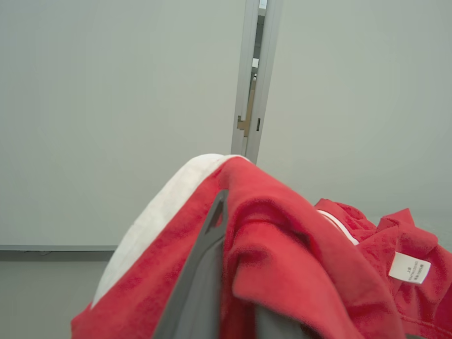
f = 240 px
Report the depth value at the white tag.
a) 2.4 inches b) 10.1 inches c) 4.9 inches
b
distance from camera to the cloth near (444, 305)?
a) 3.8 inches b) 2.3 inches c) 6.1 inches d) 9.9 inches
d
Does a 2.5 inches opening suffice to grasp the white tag across its width?
a) No b) Yes
b
How long is the white tag, measured along its longest visible side?
a) 1.0 inches b) 1.5 inches
b
